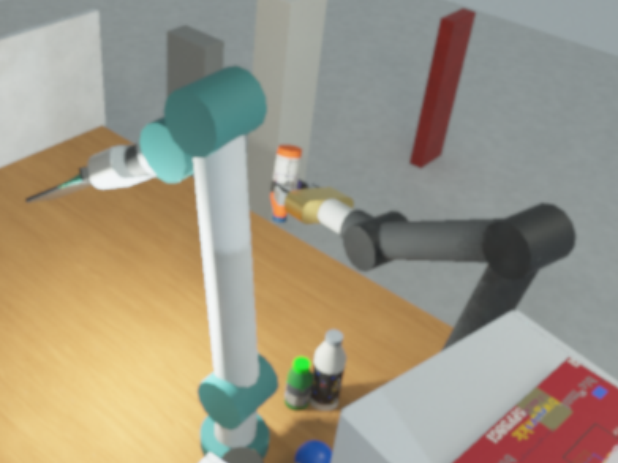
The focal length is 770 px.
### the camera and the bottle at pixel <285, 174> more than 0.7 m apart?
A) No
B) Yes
B)

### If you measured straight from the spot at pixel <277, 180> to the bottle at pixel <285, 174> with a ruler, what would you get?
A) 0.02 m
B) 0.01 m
A)

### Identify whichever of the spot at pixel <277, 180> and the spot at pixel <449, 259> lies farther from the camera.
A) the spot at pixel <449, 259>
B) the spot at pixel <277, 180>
B)

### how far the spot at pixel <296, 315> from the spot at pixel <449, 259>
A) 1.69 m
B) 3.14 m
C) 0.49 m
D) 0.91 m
C)

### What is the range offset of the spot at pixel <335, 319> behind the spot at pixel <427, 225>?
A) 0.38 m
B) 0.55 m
A)

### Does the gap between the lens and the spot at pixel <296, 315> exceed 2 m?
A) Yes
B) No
B)

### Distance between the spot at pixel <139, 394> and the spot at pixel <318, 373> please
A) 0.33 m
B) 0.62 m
A)

